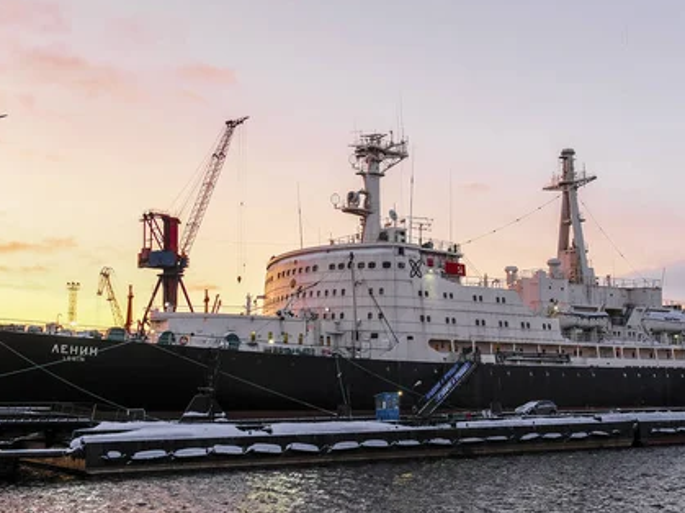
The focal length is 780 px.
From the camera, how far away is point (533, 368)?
48796 mm

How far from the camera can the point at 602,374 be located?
52.5 m

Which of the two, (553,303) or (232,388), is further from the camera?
(553,303)

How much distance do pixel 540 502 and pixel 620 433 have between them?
18.9 metres

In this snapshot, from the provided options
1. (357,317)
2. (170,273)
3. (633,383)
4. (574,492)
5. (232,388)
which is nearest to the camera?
(574,492)

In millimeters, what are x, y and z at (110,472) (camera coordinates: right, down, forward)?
(-8236, 7689, 27471)

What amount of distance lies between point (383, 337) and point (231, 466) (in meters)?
16.4

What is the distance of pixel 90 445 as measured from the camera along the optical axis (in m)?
27.4

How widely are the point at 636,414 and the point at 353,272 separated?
18.0 meters

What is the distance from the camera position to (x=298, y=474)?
95.6 feet

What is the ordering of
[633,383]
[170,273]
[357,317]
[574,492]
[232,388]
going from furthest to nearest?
1. [170,273]
2. [633,383]
3. [357,317]
4. [232,388]
5. [574,492]

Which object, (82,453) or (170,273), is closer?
(82,453)

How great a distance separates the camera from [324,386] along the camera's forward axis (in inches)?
1598

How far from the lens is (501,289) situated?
50259 mm

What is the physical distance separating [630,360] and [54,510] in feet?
147

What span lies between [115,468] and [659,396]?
41.9 m

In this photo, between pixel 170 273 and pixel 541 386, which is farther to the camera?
pixel 170 273

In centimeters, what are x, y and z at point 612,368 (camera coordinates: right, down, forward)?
(1844, 767, 5315)

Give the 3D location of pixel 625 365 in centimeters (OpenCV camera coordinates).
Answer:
(2013, 775, 5534)

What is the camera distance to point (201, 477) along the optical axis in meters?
27.8

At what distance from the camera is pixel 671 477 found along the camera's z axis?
30.4 metres

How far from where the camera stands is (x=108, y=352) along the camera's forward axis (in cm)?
3551

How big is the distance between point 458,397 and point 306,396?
9934mm
